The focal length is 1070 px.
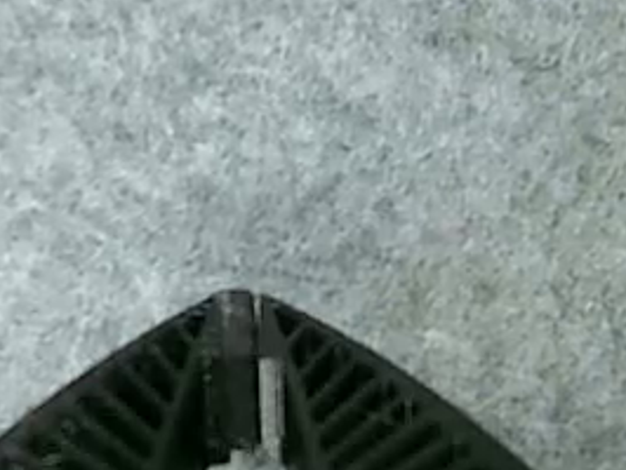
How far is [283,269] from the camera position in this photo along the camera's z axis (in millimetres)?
125

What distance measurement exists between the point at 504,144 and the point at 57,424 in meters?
0.060

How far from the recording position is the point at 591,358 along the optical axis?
133mm

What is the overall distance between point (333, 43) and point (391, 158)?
0.015 meters

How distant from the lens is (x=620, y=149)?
130mm

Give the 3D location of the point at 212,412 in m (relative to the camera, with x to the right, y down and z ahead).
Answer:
(-0.011, 0.019, 0.115)

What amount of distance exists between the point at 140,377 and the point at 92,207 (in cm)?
2.2

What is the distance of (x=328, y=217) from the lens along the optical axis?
0.125 m

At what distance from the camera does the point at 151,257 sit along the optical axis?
12.3cm

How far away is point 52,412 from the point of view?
0.103 m

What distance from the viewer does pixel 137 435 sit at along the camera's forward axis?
10.3 cm

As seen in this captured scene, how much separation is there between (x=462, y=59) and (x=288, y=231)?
29mm

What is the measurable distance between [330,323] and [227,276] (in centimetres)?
1.3

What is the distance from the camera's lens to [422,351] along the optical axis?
129 millimetres

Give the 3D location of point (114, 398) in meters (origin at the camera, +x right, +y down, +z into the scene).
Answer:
(-0.019, 0.016, 0.106)

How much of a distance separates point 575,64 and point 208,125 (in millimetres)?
45

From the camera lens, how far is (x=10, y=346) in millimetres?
122

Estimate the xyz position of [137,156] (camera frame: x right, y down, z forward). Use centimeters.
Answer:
(-2.0, -0.9, 12.1)
